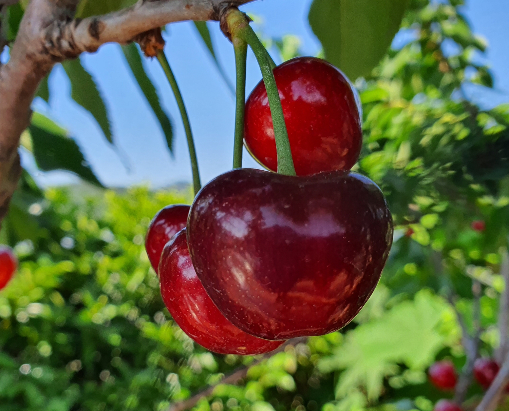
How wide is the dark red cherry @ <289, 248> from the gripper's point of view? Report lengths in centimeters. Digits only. 2.7
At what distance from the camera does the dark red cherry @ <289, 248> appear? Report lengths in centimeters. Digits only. 7.8
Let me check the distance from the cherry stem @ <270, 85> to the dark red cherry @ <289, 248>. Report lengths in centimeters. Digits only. 2.4
